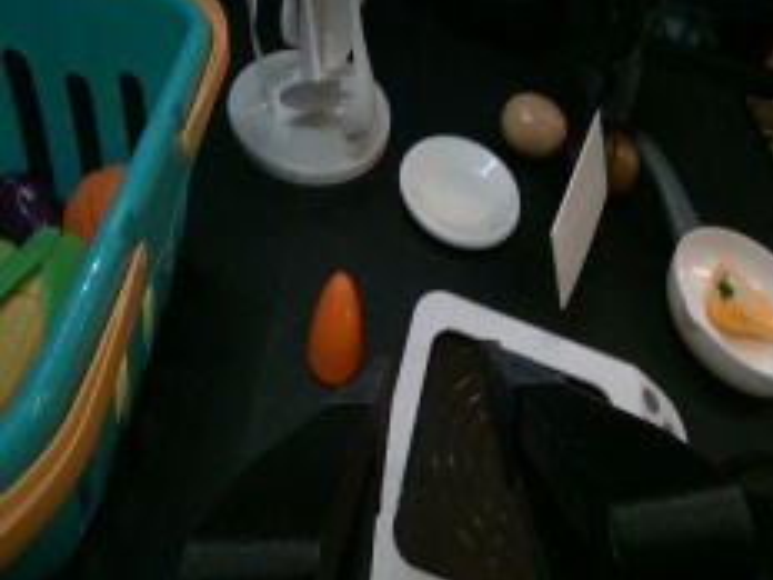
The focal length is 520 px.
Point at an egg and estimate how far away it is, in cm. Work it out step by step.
Location: (534, 125)
Opposite edges: (501, 126), (564, 126)
Apparent span = 564 − 501 = 63 px
Real span ≈ 5.4 cm
Distance = focal length × real span / apparent span = 520 × 5.4 / 63 = 44.6 cm
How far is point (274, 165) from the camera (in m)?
0.38
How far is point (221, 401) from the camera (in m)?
0.29
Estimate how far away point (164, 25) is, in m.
0.28
